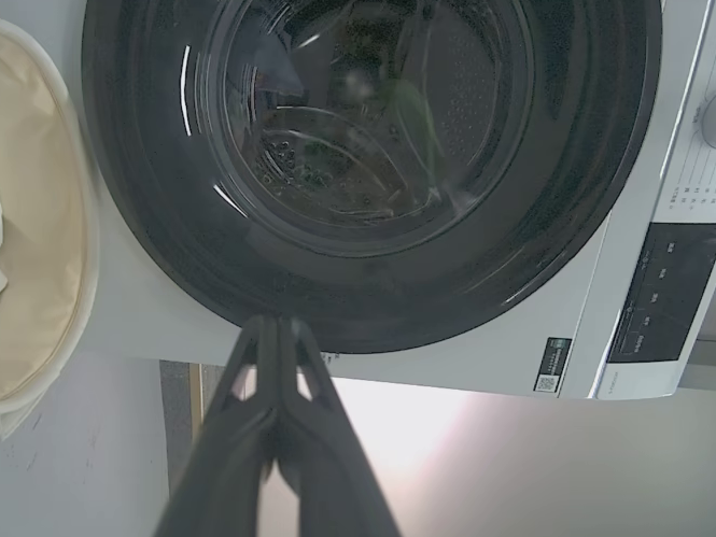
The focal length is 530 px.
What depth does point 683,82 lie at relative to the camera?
47.5cm

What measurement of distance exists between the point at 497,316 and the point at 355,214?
16.6cm

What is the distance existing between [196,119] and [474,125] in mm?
257

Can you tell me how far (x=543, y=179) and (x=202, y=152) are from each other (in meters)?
0.313

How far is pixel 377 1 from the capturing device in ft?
1.548

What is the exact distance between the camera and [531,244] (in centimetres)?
50.2

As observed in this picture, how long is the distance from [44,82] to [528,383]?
0.544 meters

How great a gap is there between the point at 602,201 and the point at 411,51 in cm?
21.0

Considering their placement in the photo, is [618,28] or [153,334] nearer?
[618,28]

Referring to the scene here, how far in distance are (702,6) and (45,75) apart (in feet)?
1.763

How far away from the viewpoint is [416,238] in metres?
0.532

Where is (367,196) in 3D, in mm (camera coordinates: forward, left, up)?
(535, -9, 71)

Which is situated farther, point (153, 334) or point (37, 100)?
point (153, 334)

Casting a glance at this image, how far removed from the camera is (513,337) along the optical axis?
56.4cm

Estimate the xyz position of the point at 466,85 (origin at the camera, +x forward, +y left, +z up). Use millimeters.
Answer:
(488, -95, 163)

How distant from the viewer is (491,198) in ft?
1.658

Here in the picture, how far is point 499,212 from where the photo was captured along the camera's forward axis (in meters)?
0.506

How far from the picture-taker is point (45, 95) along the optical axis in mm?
417

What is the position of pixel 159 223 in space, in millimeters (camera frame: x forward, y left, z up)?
(504, 195, 44)

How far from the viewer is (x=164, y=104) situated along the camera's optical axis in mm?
474
